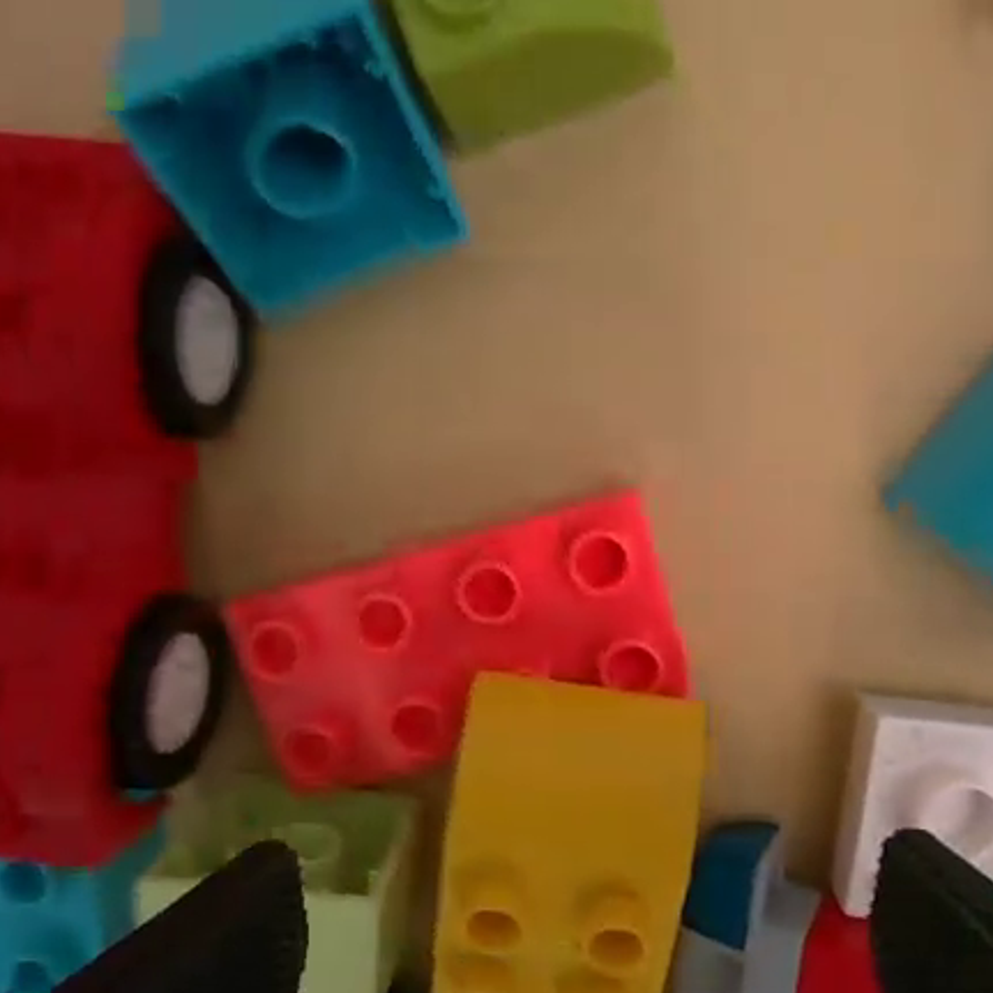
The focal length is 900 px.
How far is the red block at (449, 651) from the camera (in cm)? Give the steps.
Actual size ≈ 6.2 cm
Edges: (260, 707), (666, 587)
Apparent size = sqrt((666 - 260)^2 + (707 - 587)^2) = 423 px
Distance from the camera = focal length * actual size / apparent size = 900 * 6.2 / 423 = 13.2 cm
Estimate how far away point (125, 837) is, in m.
0.119
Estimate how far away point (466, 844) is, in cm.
11.7
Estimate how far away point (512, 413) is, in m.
0.136
